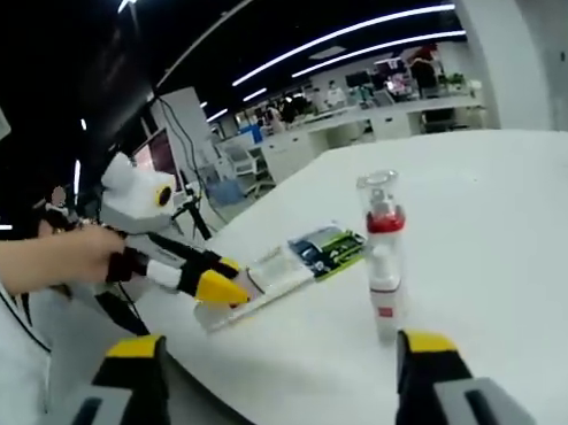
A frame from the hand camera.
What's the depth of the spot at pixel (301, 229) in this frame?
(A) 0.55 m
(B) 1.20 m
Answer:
A
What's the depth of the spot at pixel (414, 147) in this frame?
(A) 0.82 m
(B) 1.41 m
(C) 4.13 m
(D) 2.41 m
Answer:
A
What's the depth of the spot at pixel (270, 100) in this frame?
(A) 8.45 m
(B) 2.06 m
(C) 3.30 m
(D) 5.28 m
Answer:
D
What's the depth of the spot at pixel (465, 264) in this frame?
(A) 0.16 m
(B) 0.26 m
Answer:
B
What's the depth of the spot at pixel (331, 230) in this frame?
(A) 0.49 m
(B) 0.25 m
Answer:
A
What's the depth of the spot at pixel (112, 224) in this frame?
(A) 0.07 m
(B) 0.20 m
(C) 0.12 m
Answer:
B
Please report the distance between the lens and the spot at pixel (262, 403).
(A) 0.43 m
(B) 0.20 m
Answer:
B
